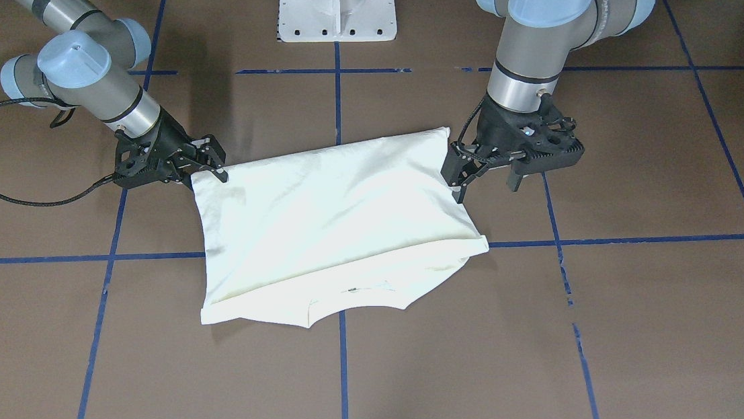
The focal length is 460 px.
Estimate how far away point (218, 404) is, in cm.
72.3
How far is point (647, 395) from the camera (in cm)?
75.4
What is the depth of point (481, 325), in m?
0.788
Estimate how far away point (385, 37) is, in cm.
102.6
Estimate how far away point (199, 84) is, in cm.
96.8
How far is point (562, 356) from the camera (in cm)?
77.3
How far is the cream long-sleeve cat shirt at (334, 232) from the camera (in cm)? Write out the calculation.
Physical size ≈ 47.9 cm
Edge pixels: (203, 254), (466, 209)
Size in the image = √((466 − 203)² + (254 − 209)²) = 267 px
Distance from the camera = focal length × physical size ÷ size in the image = 460 × 47.9 ÷ 267 = 82.5 cm
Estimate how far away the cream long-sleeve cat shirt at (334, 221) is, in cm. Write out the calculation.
Physical size ≈ 28.7 cm
Edge pixels: (321, 147), (347, 295)
Size in the image = √((347 − 321)² + (295 − 147)²) = 150 px
Distance from the camera = focal length × physical size ÷ size in the image = 460 × 28.7 ÷ 150 = 88.0 cm
